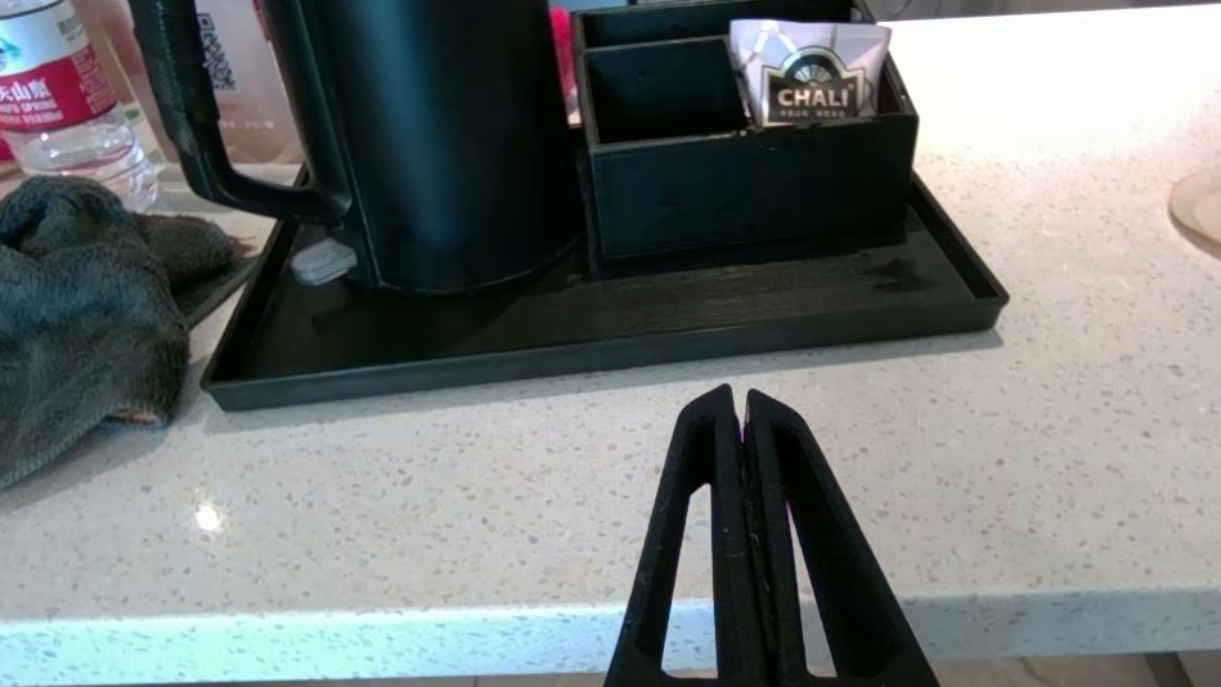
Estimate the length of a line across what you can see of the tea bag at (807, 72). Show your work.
True size ≈ 7.1 cm
Endpoints: (743, 72), (880, 72)
Apparent size = 880 - 743 = 137 px
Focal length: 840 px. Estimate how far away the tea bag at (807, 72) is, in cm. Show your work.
Distance = focal length * true size / apparent size = 840 * 7.1 / 137 = 43.5 cm
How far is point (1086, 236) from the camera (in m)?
0.437
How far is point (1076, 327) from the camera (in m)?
0.382
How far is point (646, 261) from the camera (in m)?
0.436
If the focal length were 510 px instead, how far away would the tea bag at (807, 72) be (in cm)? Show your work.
Distance = focal length * true size / apparent size = 510 * 7.1 / 137 = 26.4 cm
